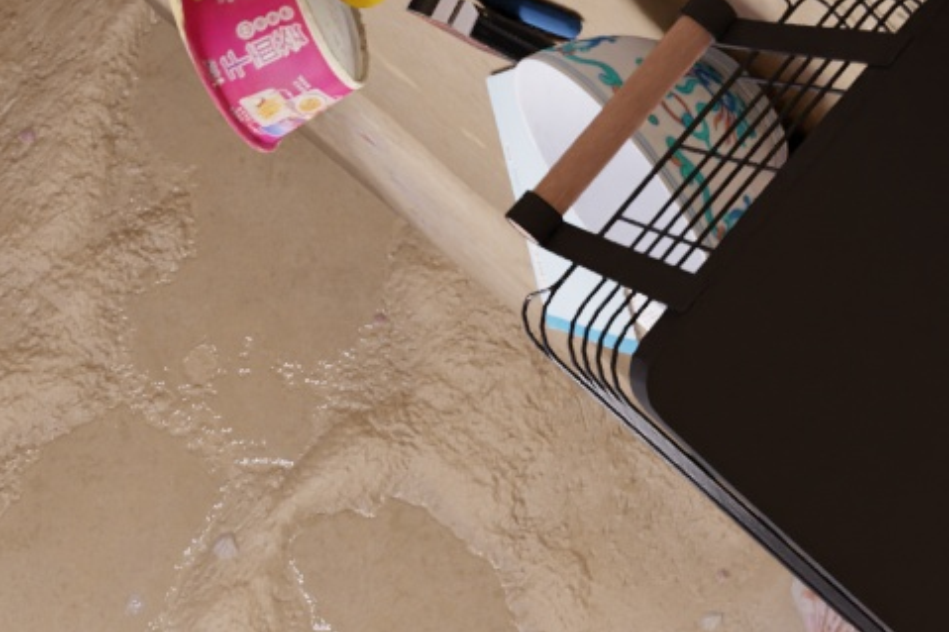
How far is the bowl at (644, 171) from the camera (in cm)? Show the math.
Opposite edges: (511, 189), (777, 116)
Real size ≈ 12.3 cm
Size in the image = √((777 - 511)² + (189 - 116)²) = 276 px
Focal length ≈ 1820 px
Depth = focal length · real size / size in the image = 1820 · 12.3 / 276 = 81.1 cm
